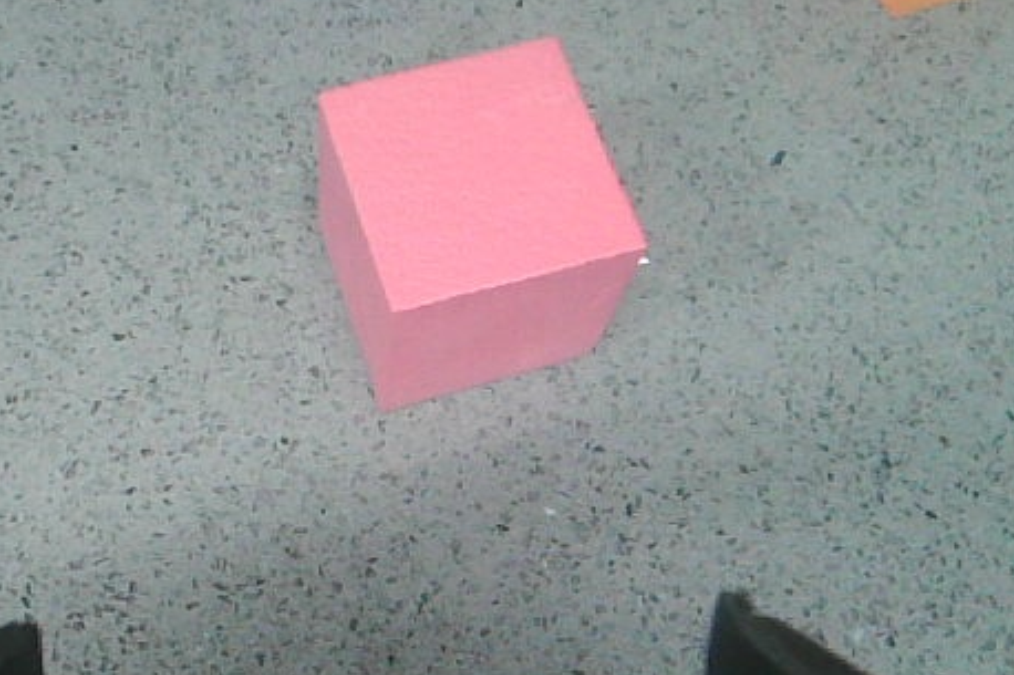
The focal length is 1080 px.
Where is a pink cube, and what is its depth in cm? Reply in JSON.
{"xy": [483, 235], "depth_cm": 23.9}
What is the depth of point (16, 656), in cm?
10.5
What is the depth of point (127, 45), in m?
0.322
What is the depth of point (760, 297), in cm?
30.0
